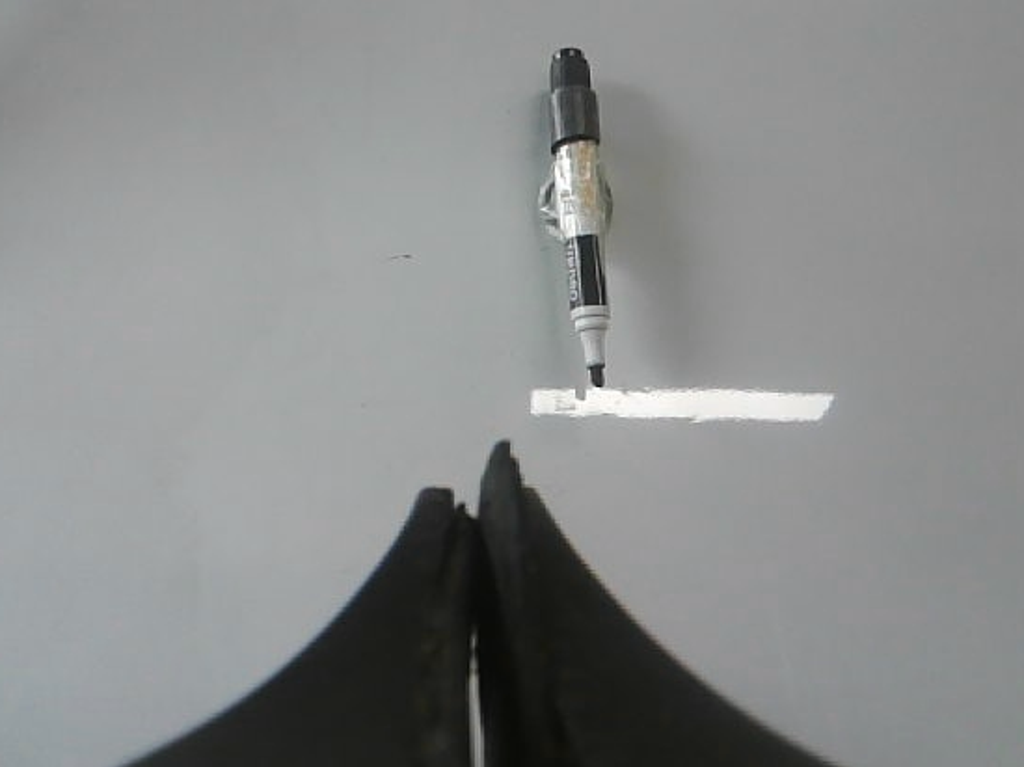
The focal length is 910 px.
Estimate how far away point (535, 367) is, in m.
0.367
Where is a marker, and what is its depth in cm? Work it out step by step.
Position in the image: (574, 200)
Endpoints: (576, 49), (576, 332)
Size in pixels = 332 - 49 = 283 px
Actual size ≈ 11.5 cm
Depth = focal length × actual size / size in pixels = 910 × 11.5 / 283 = 37.0 cm
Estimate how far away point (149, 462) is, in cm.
35.7
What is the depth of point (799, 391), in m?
0.368
